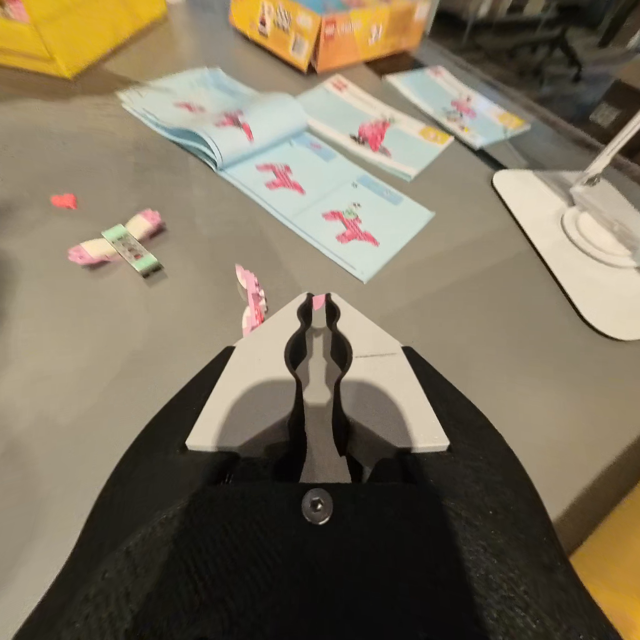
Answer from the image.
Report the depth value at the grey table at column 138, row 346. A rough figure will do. 18 centimeters
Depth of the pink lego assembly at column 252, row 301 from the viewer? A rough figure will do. 19 centimeters
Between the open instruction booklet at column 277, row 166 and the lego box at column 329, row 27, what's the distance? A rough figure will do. 25 centimeters
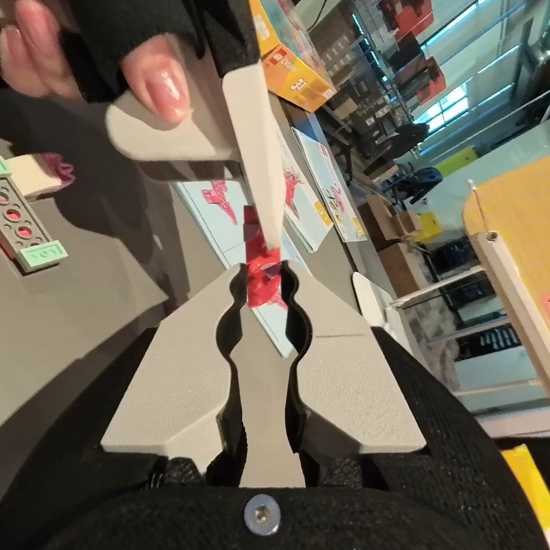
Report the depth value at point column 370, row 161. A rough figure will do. 391 centimeters
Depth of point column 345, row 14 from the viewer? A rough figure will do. 324 centimeters
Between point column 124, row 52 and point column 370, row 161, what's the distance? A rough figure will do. 417 centimeters
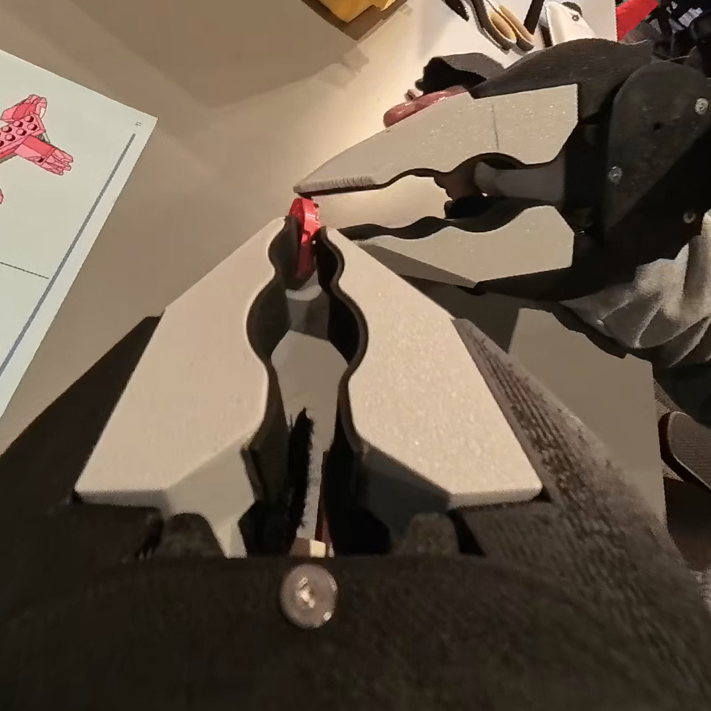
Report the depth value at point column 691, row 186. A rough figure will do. 18 centimeters
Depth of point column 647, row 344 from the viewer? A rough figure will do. 33 centimeters
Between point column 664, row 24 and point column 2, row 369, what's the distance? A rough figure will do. 538 centimeters
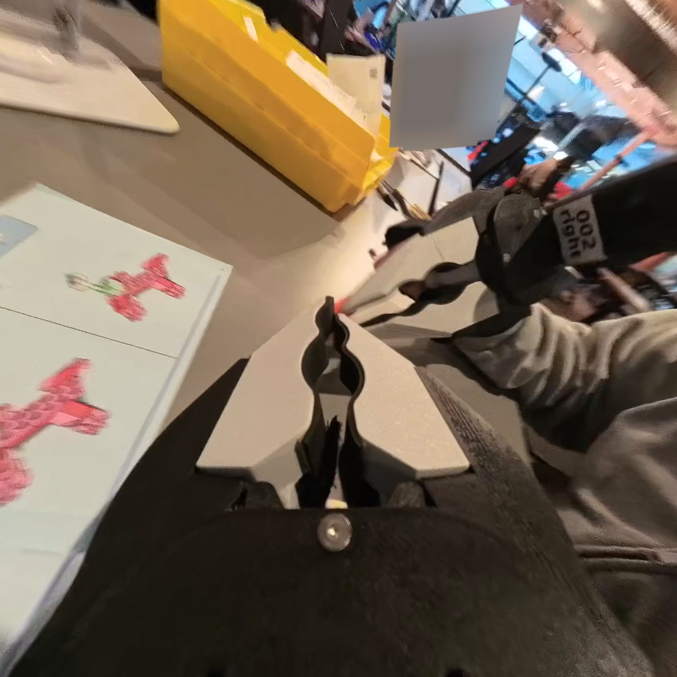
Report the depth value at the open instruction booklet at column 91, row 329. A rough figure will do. 15 centimeters
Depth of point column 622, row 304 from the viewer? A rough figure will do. 276 centimeters
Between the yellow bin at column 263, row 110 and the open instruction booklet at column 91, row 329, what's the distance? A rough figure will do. 32 centimeters
